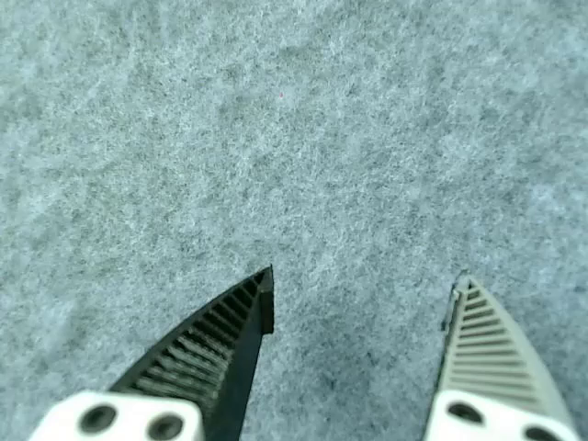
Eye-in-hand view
The distance between the lens and pixel (266, 242) is 13.7 cm.
The vector from pixel (406, 424) to pixel (303, 178) has a length of 8.4 cm.
The distance between the lens and pixel (296, 24) is 13.9 cm.
